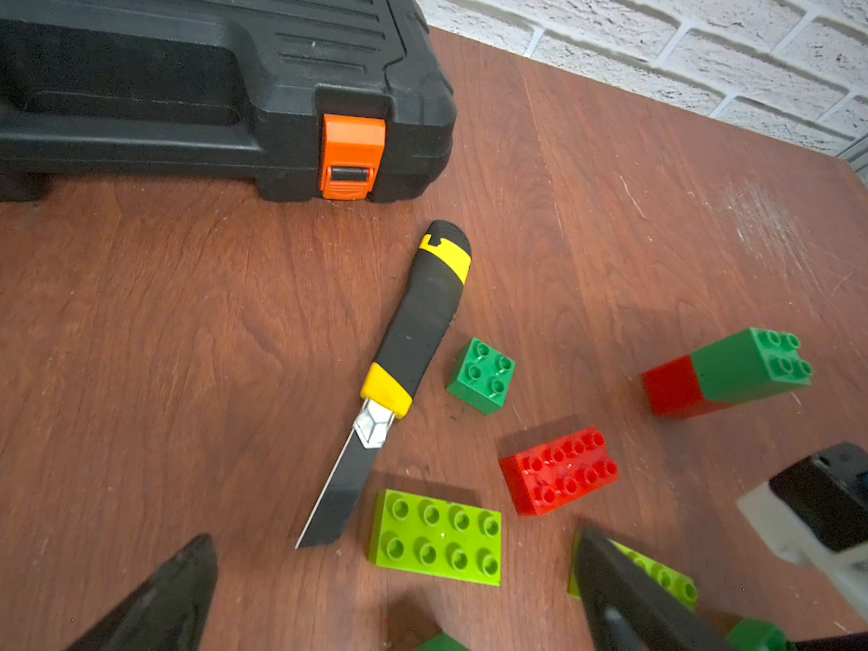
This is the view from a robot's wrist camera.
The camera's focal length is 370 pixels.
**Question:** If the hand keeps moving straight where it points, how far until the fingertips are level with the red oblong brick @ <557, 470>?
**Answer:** Approx. 94 mm.

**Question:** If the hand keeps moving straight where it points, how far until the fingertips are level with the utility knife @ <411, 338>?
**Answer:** Approx. 134 mm.

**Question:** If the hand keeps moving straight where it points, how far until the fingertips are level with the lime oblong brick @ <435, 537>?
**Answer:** Approx. 54 mm.

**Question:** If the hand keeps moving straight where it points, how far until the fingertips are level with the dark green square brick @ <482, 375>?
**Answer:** Approx. 121 mm.

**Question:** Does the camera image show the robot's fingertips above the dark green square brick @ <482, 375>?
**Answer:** No.

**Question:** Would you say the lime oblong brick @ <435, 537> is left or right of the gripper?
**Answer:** Right.

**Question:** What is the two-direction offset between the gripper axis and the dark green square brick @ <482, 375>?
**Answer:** Right by 49 mm and down by 30 mm.

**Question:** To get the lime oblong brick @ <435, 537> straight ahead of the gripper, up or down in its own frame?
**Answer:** Down.

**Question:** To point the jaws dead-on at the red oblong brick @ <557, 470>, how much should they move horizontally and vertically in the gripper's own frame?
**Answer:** Right by 91 mm and down by 73 mm.

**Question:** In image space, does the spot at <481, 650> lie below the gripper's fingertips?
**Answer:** Yes.

